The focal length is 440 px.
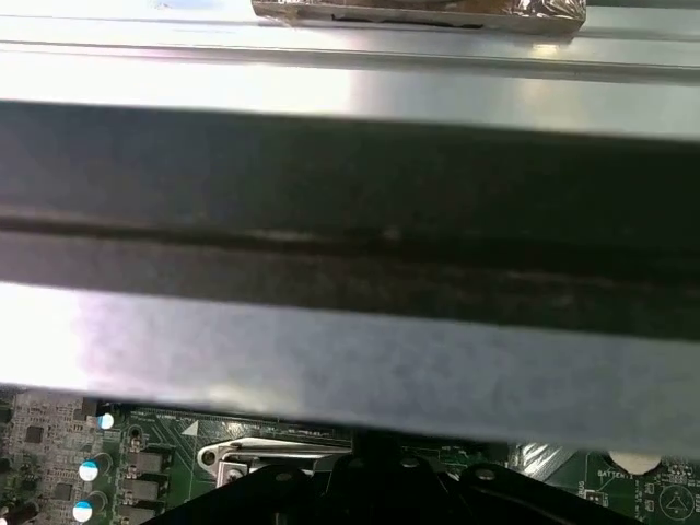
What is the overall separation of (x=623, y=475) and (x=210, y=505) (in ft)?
0.515

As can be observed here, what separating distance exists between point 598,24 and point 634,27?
0.66 inches

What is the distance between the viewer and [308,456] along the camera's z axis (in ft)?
0.552

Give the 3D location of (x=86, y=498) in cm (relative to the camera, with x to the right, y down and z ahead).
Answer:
(-10.4, 9.2, 17.1)

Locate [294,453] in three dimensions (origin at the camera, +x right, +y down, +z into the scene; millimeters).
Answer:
(-21, 73, 170)

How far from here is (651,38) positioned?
8.03 inches

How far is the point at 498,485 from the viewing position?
4.03 inches

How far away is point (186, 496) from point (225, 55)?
20.2cm

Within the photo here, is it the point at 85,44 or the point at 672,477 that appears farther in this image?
the point at 85,44

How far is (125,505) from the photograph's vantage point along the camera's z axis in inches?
6.76

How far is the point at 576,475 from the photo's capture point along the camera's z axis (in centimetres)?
16.5

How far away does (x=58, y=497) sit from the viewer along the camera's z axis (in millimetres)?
175

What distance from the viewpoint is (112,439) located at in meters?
0.178

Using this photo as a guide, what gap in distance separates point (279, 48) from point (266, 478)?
19.5 cm

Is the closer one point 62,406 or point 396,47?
point 62,406

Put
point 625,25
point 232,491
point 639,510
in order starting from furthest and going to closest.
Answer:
point 625,25, point 639,510, point 232,491

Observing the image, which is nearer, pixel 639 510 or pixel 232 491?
pixel 232 491

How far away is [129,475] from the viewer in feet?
0.574

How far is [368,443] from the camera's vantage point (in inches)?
4.87

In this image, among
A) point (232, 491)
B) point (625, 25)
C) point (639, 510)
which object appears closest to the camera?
point (232, 491)

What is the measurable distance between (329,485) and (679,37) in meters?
0.249

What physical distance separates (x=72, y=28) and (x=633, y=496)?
326 mm

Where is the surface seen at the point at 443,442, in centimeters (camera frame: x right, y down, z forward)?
(3.7, 6.8, 17.0)
